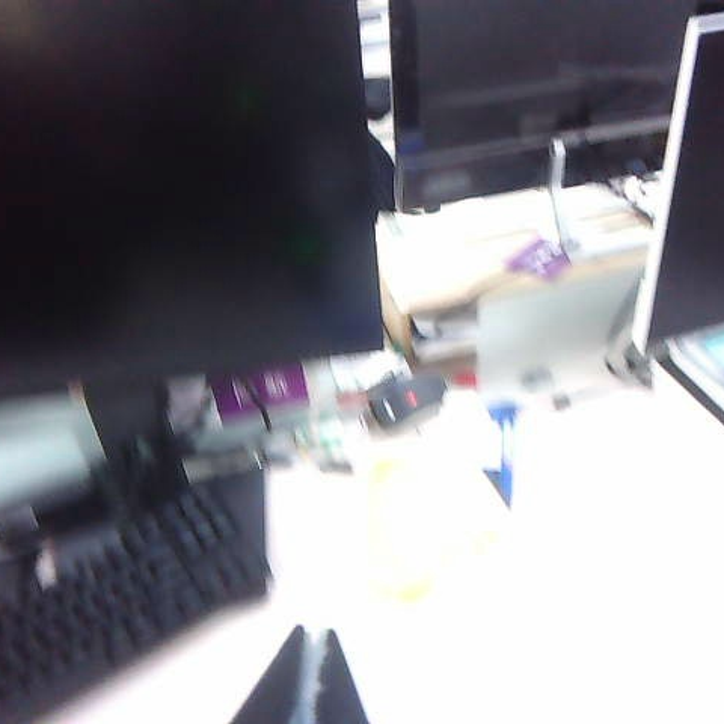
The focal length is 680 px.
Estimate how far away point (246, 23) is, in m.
0.448
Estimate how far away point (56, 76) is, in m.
0.443
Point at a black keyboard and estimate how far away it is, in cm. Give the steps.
Location: (17, 659)
Opposite edges: (47, 588), (97, 680)
Size in the image = √((97 − 47)² + (680 − 588)²) = 105 px
Actual size ≈ 10.6 cm
Depth = focal length × actual size / size in the image = 680 × 10.6 / 105 = 68.6 cm
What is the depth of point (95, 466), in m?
0.804
